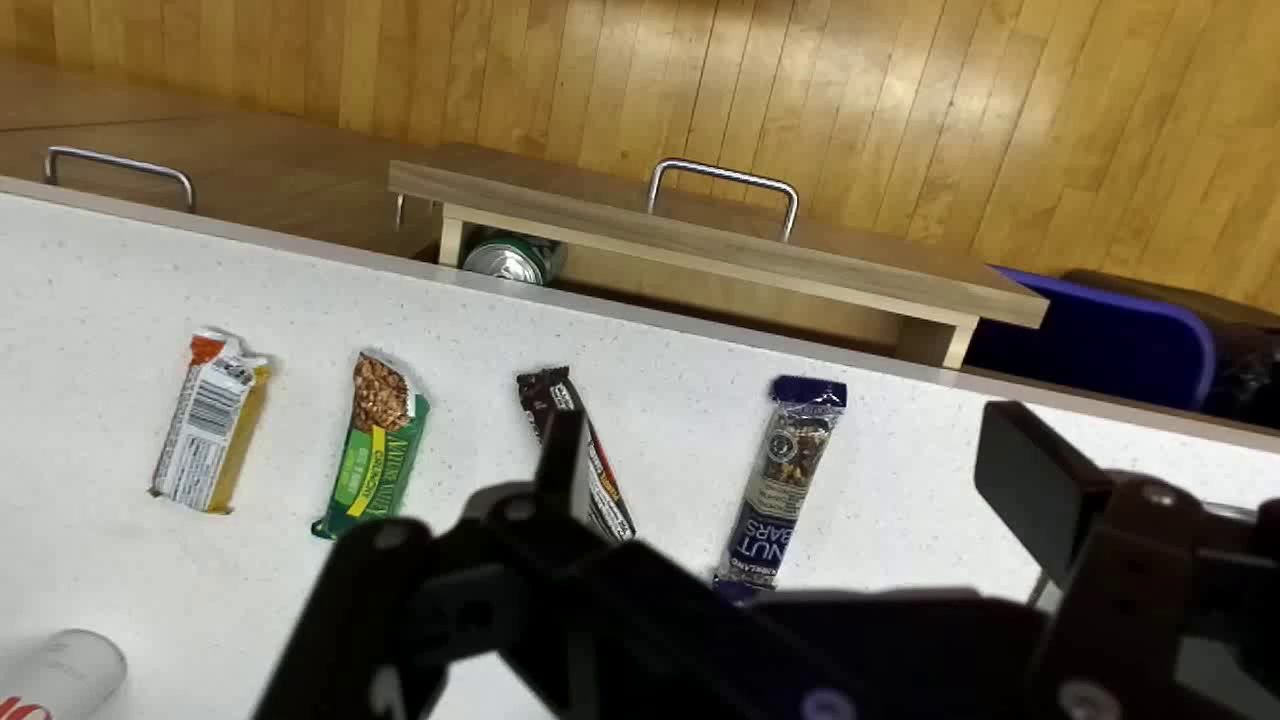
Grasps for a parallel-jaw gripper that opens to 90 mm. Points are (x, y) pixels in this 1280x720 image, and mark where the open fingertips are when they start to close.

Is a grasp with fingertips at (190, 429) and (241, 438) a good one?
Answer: No

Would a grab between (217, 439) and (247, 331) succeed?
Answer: No

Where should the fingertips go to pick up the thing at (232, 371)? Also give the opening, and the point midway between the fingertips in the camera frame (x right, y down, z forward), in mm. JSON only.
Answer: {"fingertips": [[172, 404], [266, 444]], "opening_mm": 61, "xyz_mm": [-268, 46, 458]}

